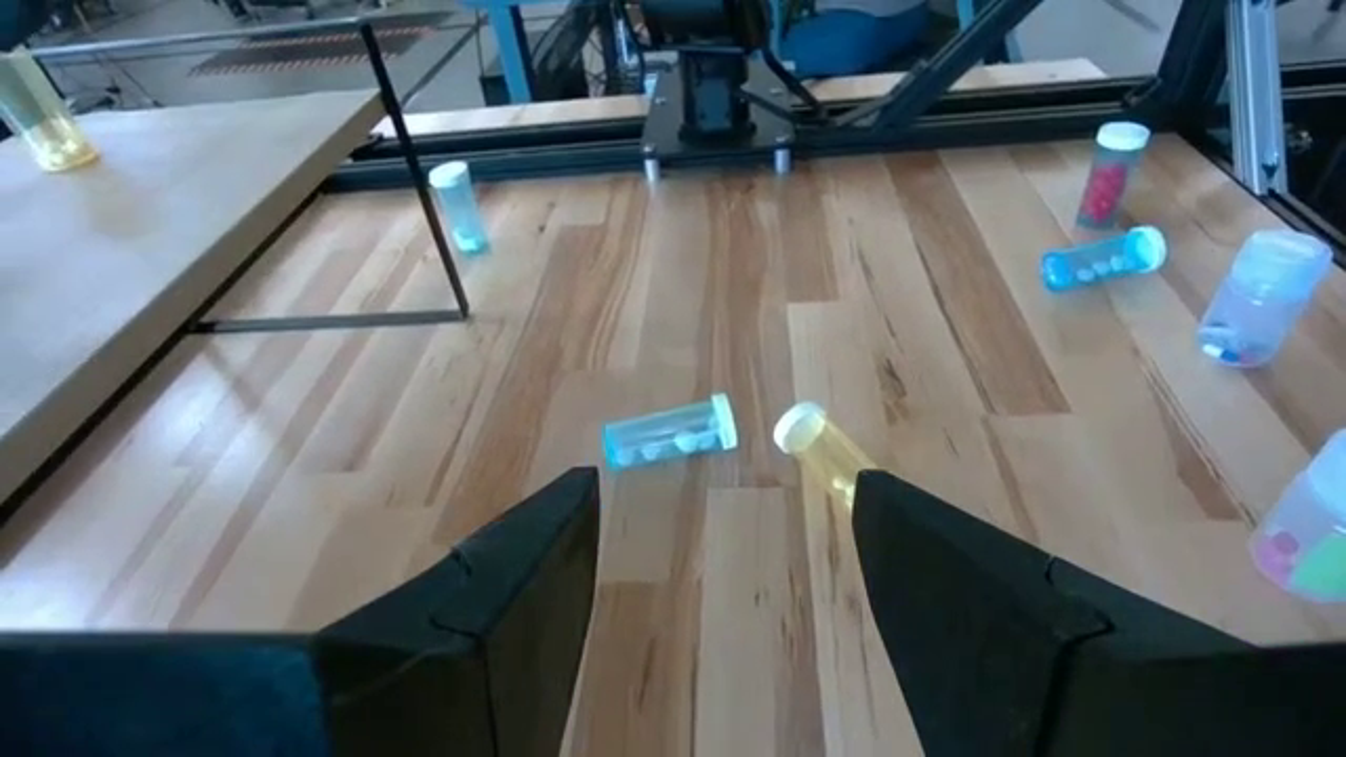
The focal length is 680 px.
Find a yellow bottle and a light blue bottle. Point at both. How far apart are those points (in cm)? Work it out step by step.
Yellow bottle: pixel (829, 455), depth ≈ 30.7 cm
Light blue bottle: pixel (1132, 253), depth ≈ 39.3 cm
Offset in the image plane ≈ 22.4 cm
Depth offset = 39.3 - 30.7 = 8.6 cm
Distance = √(offset in the image plane² + depth offset²) = √(22.4² + 8.6²) = 24.0 cm
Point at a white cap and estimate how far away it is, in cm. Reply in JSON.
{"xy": [1124, 135], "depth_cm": 40.6}
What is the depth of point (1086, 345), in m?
0.361
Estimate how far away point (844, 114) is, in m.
0.565
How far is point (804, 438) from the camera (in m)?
0.313
